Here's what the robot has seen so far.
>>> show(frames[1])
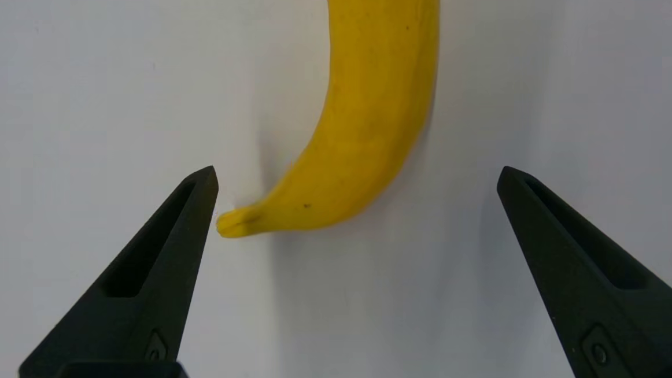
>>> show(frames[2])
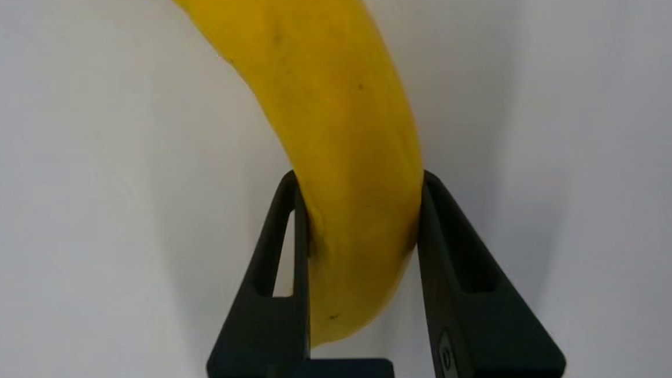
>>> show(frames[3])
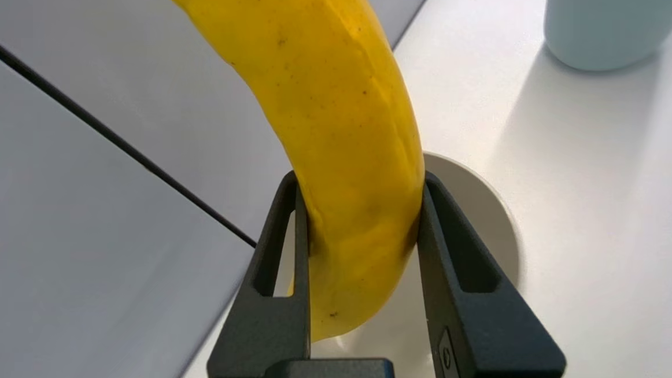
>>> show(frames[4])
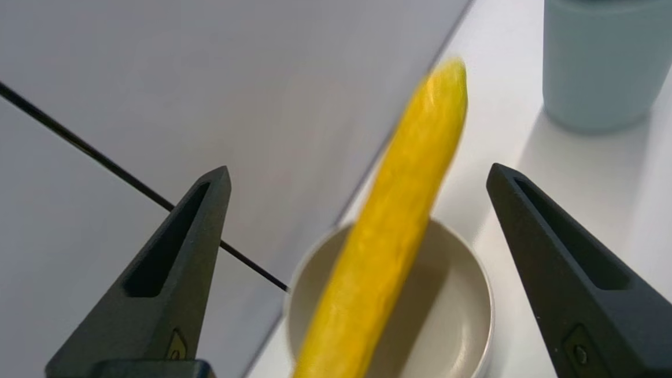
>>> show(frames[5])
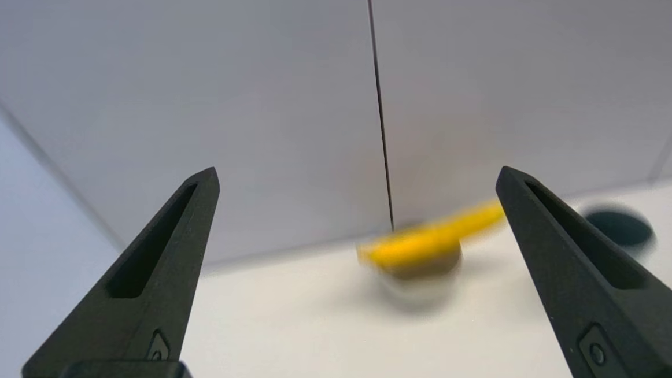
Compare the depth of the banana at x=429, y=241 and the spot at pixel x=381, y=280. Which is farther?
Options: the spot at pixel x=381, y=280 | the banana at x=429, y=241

the spot at pixel x=381, y=280

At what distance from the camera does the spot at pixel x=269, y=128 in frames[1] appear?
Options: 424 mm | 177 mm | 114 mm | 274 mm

177 mm

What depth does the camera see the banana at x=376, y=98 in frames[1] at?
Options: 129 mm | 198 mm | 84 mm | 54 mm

129 mm

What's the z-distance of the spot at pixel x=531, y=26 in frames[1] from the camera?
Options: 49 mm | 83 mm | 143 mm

143 mm

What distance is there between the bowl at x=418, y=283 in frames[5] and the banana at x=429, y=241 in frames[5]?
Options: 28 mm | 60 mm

60 mm

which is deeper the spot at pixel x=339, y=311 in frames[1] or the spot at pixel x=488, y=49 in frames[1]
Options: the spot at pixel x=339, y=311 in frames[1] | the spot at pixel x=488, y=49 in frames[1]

the spot at pixel x=339, y=311 in frames[1]

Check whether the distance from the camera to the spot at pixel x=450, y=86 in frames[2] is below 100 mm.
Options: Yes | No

No

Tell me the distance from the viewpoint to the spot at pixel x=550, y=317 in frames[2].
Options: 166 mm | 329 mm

166 mm

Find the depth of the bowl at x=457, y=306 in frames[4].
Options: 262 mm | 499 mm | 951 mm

262 mm

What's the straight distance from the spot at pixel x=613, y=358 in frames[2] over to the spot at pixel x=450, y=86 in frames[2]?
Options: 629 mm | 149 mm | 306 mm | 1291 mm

149 mm

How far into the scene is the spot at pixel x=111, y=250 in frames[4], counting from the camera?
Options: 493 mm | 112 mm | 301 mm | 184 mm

184 mm

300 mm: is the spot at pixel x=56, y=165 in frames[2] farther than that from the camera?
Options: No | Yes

No

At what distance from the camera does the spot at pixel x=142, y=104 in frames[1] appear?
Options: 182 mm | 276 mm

182 mm

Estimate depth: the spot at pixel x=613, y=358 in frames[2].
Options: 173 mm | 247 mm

173 mm

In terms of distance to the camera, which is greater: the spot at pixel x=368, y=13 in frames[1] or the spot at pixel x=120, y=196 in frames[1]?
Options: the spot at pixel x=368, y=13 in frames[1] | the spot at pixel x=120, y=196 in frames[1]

the spot at pixel x=120, y=196 in frames[1]

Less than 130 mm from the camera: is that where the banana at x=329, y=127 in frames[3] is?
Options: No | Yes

Yes

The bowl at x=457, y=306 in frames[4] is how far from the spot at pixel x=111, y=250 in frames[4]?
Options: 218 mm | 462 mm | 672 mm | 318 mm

218 mm

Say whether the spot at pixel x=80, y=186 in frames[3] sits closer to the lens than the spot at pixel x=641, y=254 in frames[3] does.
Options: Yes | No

Yes

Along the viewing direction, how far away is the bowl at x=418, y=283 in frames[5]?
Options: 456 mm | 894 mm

456 mm

